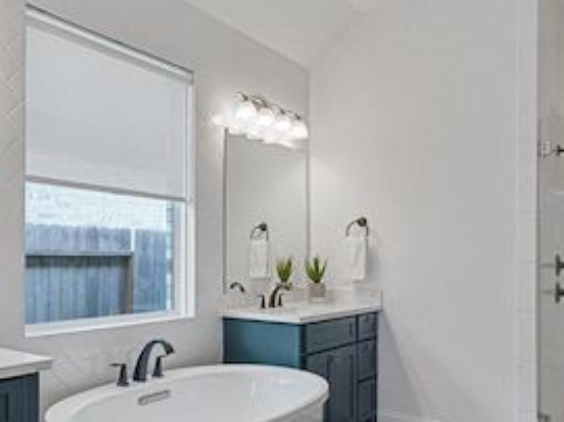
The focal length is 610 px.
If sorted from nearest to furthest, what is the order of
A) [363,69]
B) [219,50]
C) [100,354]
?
1. [100,354]
2. [219,50]
3. [363,69]

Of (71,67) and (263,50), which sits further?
(263,50)

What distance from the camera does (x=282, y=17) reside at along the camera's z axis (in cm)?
398

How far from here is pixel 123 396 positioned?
2.50 metres

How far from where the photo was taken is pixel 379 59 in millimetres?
4390

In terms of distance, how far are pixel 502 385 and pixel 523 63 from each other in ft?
6.13

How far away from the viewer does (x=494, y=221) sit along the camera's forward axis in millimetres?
3942

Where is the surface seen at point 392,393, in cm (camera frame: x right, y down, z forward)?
(71, 123, 420)

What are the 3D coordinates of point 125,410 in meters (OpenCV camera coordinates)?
(-0.67, 0.86, 2.50)

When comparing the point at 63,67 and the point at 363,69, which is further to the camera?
the point at 363,69

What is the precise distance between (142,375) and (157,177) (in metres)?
1.10

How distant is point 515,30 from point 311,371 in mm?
2289

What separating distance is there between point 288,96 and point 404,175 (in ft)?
3.08

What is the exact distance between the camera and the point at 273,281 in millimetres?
4030

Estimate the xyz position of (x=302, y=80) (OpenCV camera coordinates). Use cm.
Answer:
(11, -91, 454)

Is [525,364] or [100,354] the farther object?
[525,364]

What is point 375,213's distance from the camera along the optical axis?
433 cm

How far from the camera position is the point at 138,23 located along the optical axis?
3098 millimetres

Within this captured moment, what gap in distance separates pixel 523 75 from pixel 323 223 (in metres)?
1.48

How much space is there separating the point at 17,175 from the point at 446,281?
2.74 metres

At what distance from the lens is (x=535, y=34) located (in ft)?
12.8

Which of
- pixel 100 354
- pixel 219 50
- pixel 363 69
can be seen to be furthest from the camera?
pixel 363 69

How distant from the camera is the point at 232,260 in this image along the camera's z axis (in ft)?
12.1
